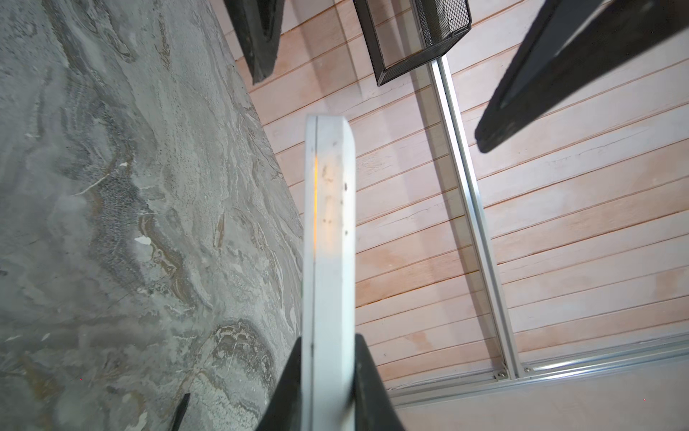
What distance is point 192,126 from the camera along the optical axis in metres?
0.301

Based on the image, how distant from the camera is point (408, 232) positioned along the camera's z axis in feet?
1.938

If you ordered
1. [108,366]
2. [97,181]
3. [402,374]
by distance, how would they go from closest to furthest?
1. [108,366]
2. [97,181]
3. [402,374]

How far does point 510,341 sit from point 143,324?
74.4cm

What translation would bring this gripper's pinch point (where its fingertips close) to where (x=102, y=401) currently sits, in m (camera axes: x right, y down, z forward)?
(-0.131, 0.055, 0.047)

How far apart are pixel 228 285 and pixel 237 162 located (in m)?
0.185

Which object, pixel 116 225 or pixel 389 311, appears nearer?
pixel 116 225

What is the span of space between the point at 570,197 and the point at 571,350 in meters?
0.375

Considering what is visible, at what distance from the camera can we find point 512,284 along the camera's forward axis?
594 millimetres

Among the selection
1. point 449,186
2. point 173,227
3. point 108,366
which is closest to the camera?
point 108,366

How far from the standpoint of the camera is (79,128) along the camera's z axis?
0.582ft

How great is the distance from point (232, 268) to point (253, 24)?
255 millimetres

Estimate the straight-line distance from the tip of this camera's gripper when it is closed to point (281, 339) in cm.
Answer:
27.8

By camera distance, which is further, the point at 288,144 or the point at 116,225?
the point at 288,144

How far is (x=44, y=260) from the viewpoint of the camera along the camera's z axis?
0.452 feet

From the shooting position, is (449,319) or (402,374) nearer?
(449,319)

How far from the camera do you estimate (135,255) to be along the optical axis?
186 mm

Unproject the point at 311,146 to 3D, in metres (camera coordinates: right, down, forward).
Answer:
(-0.004, -0.017, 0.068)

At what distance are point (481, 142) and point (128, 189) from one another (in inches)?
9.75

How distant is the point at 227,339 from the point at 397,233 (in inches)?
17.64

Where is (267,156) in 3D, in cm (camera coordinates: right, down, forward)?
(-12.4, -10.6, 50.1)

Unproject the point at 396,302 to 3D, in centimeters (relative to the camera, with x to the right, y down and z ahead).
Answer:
(18.4, 22.8, 64.0)

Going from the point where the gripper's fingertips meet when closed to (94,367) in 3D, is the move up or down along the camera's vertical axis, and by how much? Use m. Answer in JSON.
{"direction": "down", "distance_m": 0.037}

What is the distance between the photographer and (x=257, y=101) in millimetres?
543

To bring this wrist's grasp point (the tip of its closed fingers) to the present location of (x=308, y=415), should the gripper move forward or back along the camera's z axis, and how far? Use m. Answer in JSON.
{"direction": "back", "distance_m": 0.034}

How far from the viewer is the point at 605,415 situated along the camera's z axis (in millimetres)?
517

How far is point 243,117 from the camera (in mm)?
449
